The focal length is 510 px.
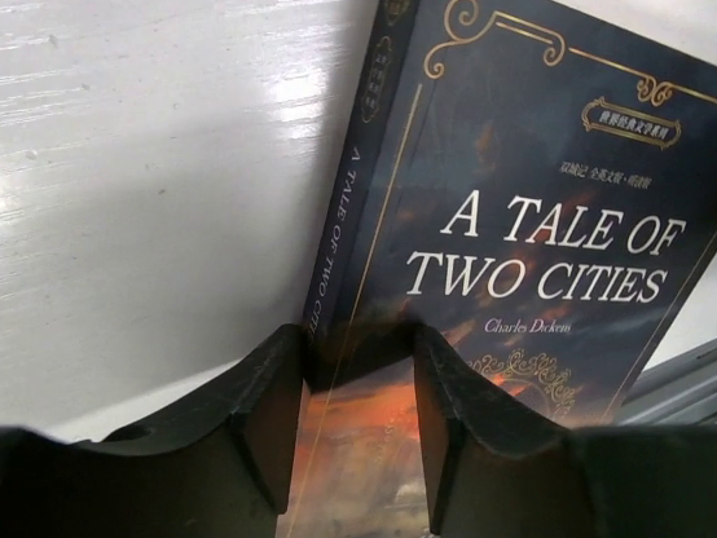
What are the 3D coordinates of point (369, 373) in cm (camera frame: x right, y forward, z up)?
(0.3, 14.0, -2.9)

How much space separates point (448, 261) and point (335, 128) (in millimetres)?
44

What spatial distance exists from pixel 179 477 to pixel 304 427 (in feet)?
0.283

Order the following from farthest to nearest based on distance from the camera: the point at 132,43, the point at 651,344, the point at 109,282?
the point at 651,344
the point at 109,282
the point at 132,43

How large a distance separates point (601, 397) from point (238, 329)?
5.63 inches

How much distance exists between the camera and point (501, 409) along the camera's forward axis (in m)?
0.082

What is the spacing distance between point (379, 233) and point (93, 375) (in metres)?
0.082

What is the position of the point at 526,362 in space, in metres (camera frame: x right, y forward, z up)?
(0.056, 0.165, -0.031)

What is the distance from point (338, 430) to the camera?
146 mm

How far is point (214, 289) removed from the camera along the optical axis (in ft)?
0.432

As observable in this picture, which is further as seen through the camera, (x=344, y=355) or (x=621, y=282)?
(x=621, y=282)

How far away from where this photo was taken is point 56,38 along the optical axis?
94 mm

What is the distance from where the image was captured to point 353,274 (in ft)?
0.402

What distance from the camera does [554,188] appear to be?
13.1 cm

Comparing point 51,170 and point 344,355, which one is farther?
point 344,355

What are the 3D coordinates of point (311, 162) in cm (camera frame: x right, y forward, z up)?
(-1.1, 12.5, 2.6)

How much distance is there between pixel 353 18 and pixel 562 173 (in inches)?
2.52

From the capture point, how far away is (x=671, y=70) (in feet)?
0.405

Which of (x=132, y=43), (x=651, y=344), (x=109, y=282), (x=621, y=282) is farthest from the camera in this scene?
(x=651, y=344)

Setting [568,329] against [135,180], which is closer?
[135,180]

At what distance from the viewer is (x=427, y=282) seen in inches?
5.20

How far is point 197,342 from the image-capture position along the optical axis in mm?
138

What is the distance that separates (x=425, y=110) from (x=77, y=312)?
9.2 centimetres
